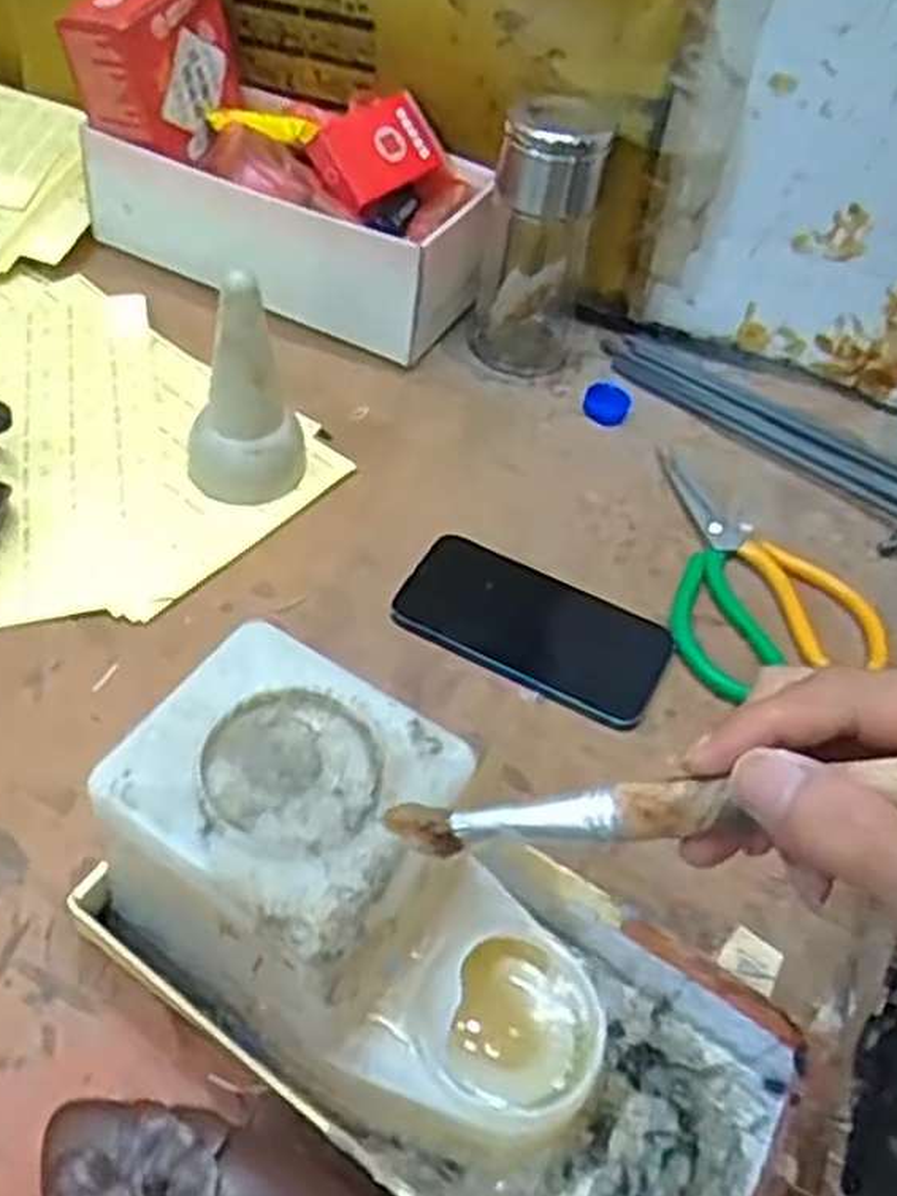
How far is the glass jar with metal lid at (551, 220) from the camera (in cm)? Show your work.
Edge pixels: (564, 96), (506, 376)
Real span parallel to the image plane ≈ 18.8 cm
Span in pixels = √((564 - 506)² + (376 - 96)²) = 286 px
Focal length ≈ 1080 px
Distance = focal length · real span / span in pixels = 1080 · 18.8 / 286 = 71.0 cm
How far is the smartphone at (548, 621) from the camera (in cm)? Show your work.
Edge pixels: (413, 571), (657, 687)
Real span parallel to the image plane ≈ 14.6 cm
Span in pixels = √((657 - 413)² + (687 - 571)²) = 270 px
Distance = focal length · real span / span in pixels = 1080 · 14.6 / 270 = 58.4 cm
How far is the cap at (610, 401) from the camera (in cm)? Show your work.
Edge pixels: (582, 404), (632, 404)
Real span parallel to the image plane ≈ 3.3 cm
Span in pixels = 632 - 582 = 50 px
Distance = focal length · real span / span in pixels = 1080 · 3.3 / 50 = 71.3 cm
